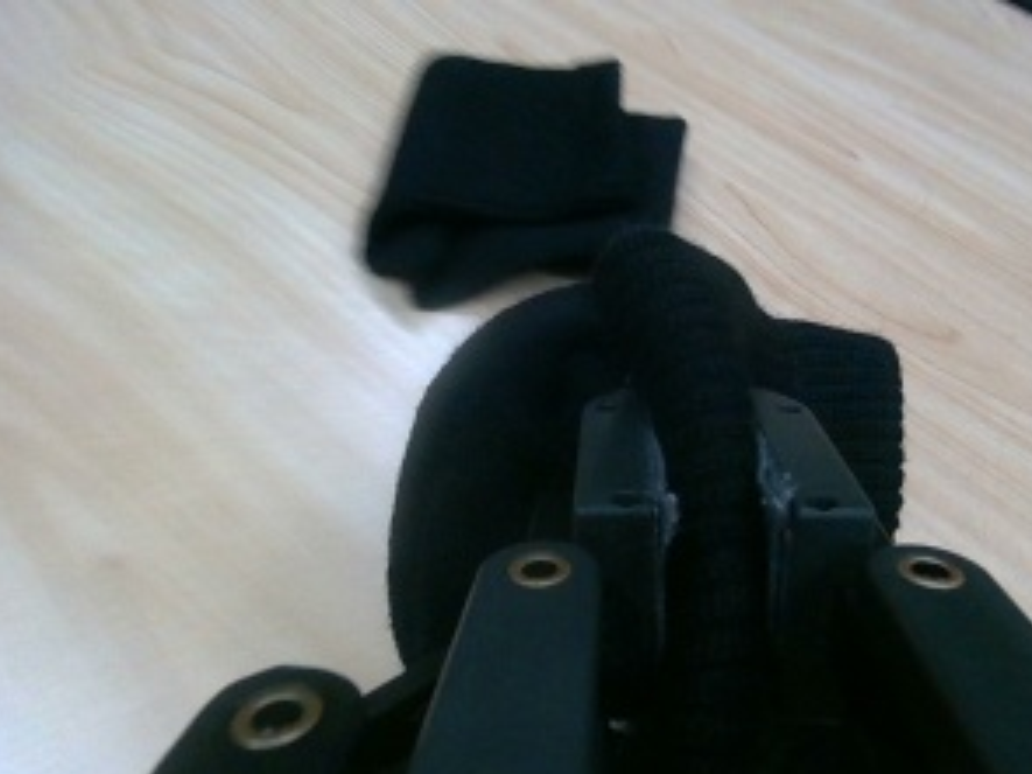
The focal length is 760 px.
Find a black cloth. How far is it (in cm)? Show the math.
Location: (529, 166)
Opposite edges: (386, 179), (672, 192)
Size in pixels = √((672 − 386)² + (192 − 179)²) = 286 px
Real size ≈ 8.6 cm
Distance from the camera = focal length × real size ÷ size in pixels = 760 × 8.6 ÷ 286 = 22.9 cm
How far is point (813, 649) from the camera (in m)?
0.077
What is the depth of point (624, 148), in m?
0.237
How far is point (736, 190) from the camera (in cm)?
28.0
